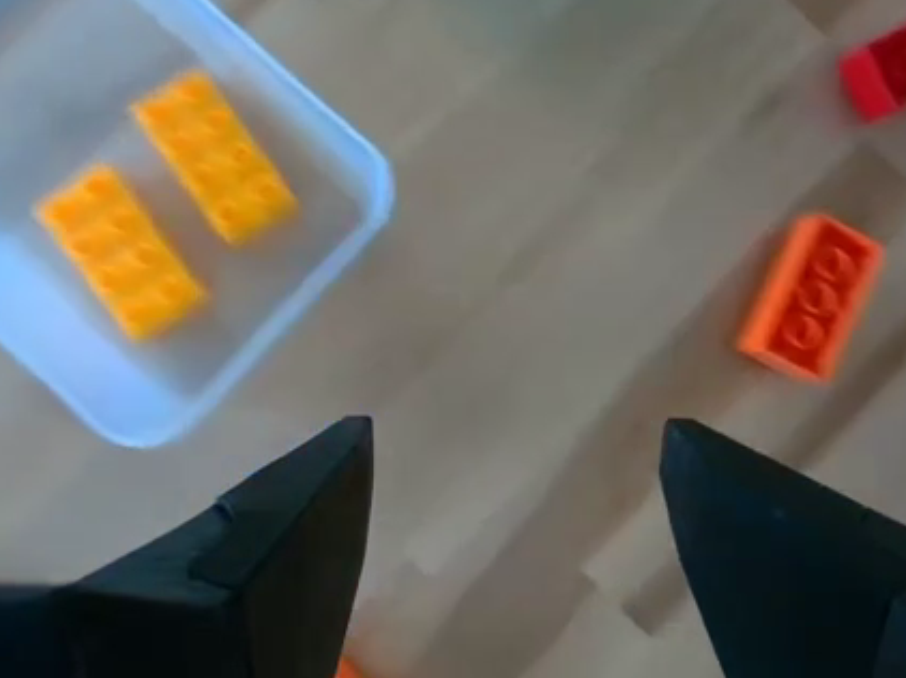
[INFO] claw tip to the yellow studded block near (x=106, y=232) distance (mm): 221
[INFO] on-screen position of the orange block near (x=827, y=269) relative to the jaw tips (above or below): above
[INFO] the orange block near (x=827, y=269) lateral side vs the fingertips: right
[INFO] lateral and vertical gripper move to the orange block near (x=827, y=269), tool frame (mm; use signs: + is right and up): 144, -20
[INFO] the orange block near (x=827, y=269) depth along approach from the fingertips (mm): 191
